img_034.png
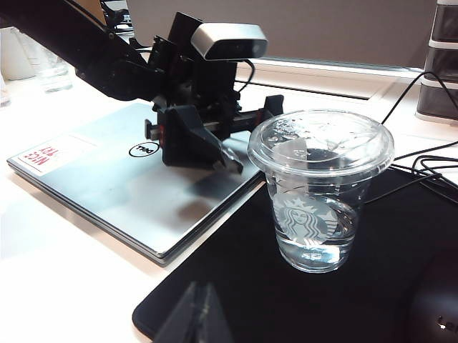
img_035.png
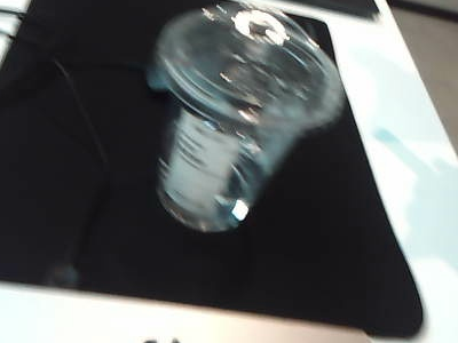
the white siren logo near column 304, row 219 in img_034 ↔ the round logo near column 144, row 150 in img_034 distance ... 10.7in
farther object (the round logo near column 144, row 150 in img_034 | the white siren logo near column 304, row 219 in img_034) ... The round logo
